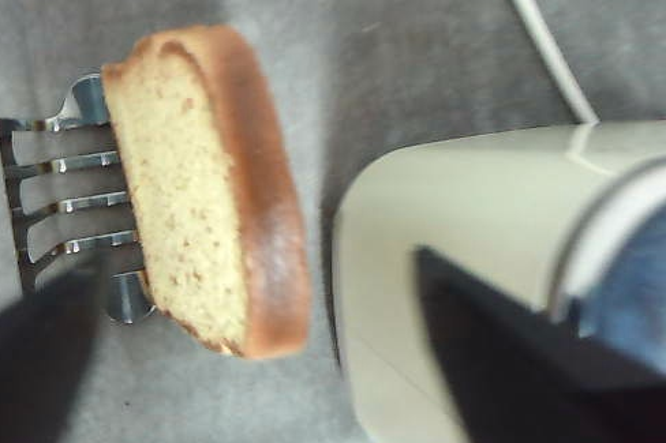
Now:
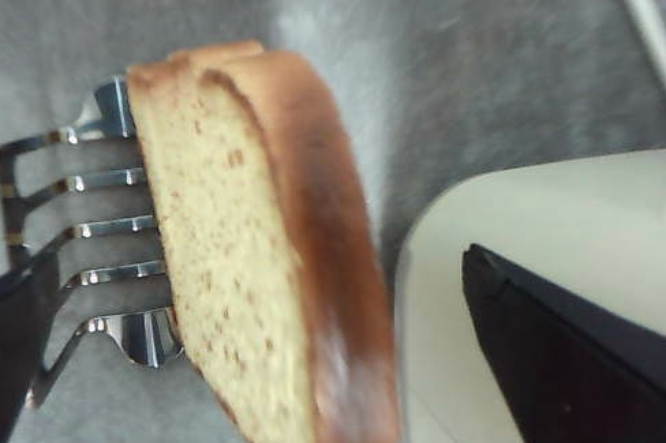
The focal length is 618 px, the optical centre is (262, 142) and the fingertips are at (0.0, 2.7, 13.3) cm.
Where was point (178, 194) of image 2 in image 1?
[146, 160]
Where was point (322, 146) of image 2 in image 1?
[247, 85]
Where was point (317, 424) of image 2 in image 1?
[249, 282]
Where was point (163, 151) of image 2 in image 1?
[133, 128]
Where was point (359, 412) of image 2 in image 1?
[275, 260]
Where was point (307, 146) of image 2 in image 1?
[236, 85]
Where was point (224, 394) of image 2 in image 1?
[187, 318]
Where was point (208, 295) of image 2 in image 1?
[172, 235]
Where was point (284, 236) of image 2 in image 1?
[221, 149]
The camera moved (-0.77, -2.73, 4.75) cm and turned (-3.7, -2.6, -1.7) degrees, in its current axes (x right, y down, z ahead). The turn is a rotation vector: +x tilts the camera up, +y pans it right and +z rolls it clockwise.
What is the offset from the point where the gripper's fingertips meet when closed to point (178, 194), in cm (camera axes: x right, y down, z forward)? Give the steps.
Same point in image 1: (146, 160)
Lens distortion: small
Without the rotation = (146, 160) rotated by (3.7, 2.6, 1.7) degrees = (175, 117)
Parallax in y = 117 - 194 = -77 px
Pixels from centre = 117 - 142 = -25 px
Depth = (focal length * move down - pixels from centre * move ahead) / parallax = (618 * (-2.73) - (-25) * 4.75) / (-77) = (-1687.14 - (-118.75)) / (-77) = -1568.39 / (-77) = 20.4 cm
Right of the camera = (x - centre x) * depth / focal length = (178 - 262) * 20.4 / 618 = -2.8 cm
Down from the camera = (y - centre y) * depth / focal length = (194 - 142) * 20.4 / 618 = 1.7 cm
From the fingertips = (right, down, depth) - fingertips = (-2.8, 1.7, 20.4) - (0.0, 2.7, 13.3) = (-2.8, -1.0, 7.1) cm
Between the fingers? no
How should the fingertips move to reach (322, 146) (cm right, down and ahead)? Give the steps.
Same point in image 1: (247, 85)
Lens distortion: small
Without the rotation = (247, 85) rotated by (3.7, 2.6, 1.7) degrees = (277, 44)
Parallax in y = 44 - 146 = -102 px
Pixels from centre = 44 - 142 = -98 px
Depth = (focal length * move down - pixels from centre * move ahead) / parallax = (618 * (-2.73) - (-98) * 4.75) / (-102) = (-1687.14 - (-465.5)) / (-102) = -1221.64 / (-102) = 12.0 cm
Right of the camera = (x - centre x) * depth / focal length = (322 - 262) * 12.0 / 618 = 1.2 cm
Down from the camera = (y - centre y) * depth / focal length = (146 - 142) * 12.0 / 618 = 0.1 cm
From the fingertips = (right, down, depth) - fingertips = (1.2, 0.1, 12.0) - (0.0, 2.7, 13.3) = (1.2, -2.6, -1.3) cm
Between the fingers? no
